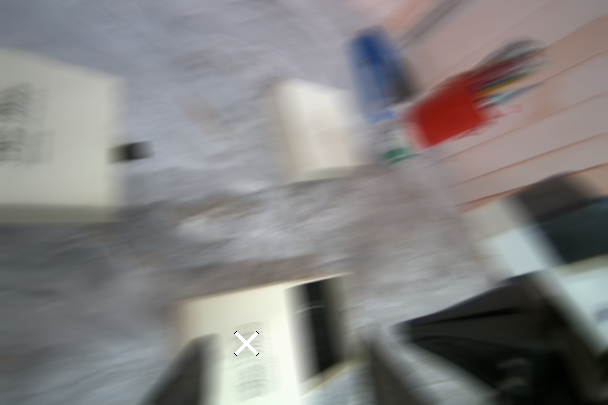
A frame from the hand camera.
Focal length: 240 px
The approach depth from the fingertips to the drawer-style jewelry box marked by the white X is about 3 cm.
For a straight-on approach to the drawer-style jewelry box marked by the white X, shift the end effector 2 cm left and 5 cm down.
